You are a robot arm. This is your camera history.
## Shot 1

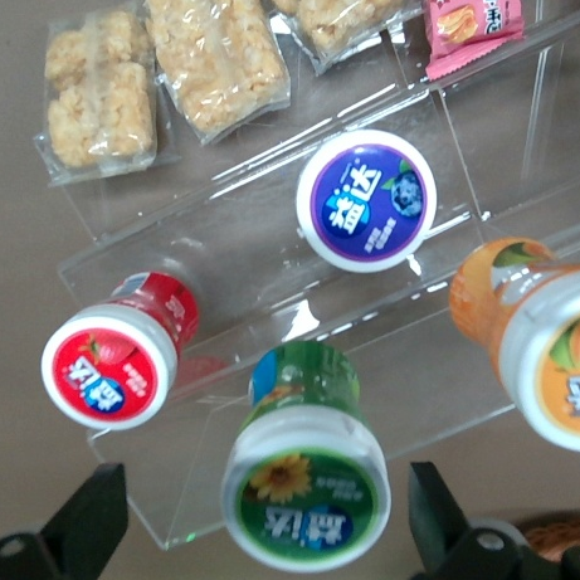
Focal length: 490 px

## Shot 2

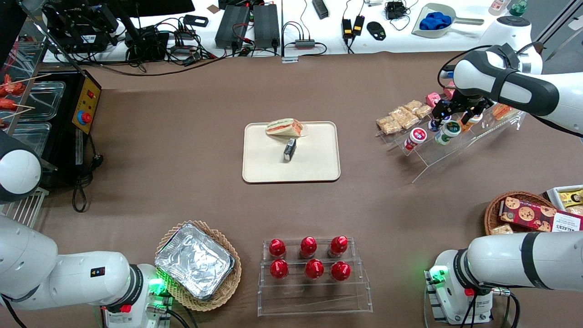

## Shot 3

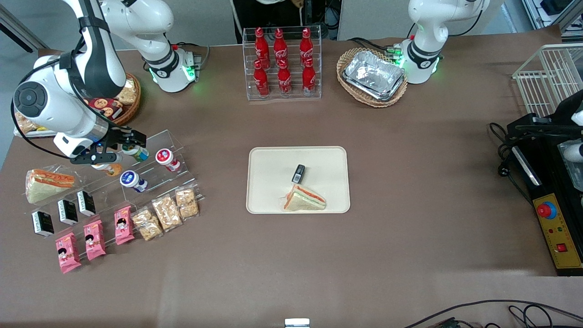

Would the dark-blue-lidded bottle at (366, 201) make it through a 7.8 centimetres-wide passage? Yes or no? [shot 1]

yes

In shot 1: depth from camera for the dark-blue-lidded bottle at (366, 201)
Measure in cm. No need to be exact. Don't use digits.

nineteen centimetres

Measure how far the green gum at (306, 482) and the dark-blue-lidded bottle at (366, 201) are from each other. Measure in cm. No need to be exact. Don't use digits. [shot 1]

ten centimetres

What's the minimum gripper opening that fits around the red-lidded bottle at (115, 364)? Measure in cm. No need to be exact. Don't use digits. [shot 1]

five centimetres

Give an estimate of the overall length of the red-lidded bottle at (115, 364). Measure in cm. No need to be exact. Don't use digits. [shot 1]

nine centimetres

